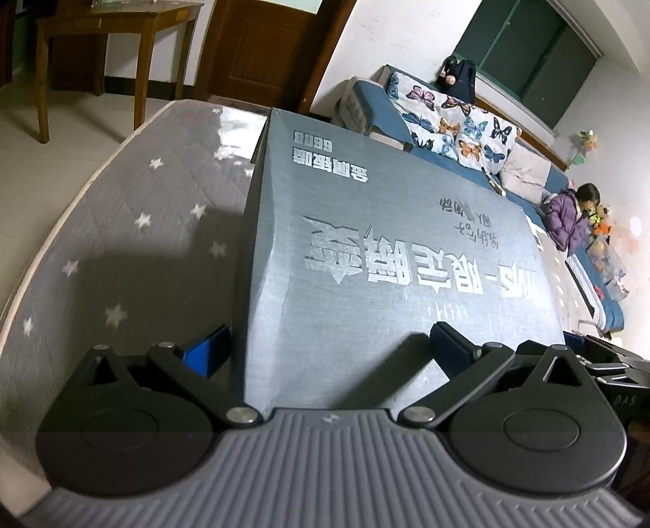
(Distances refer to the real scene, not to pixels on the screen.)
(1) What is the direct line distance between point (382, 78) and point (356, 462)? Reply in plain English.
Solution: They're about 2.21 meters apart.
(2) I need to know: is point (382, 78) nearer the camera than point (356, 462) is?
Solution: No
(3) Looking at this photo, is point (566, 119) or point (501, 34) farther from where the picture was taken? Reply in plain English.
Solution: My answer is point (566, 119).
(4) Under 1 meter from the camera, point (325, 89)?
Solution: No
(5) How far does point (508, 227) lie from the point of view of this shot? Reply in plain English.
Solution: I'd say 0.23 meters.
